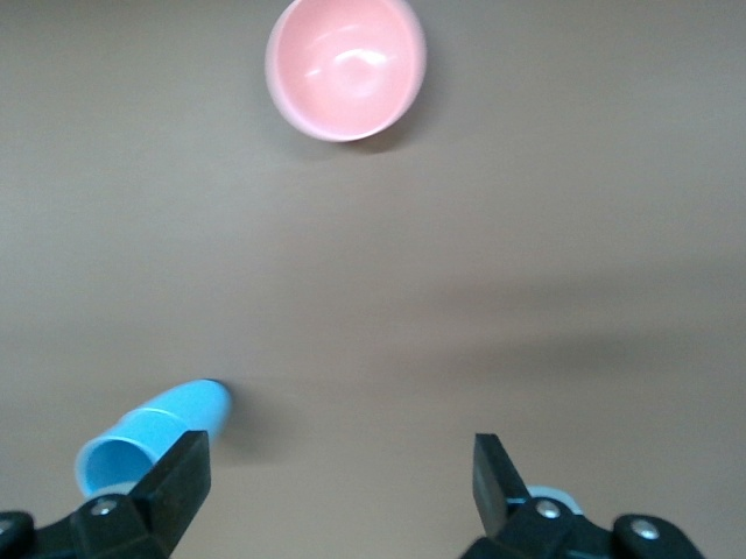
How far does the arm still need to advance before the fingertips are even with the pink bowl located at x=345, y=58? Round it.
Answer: 12 in
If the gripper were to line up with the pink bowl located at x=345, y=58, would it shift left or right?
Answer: Left
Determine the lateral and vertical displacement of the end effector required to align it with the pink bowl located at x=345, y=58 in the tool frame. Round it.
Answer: 1 in to the left, then 10 in up
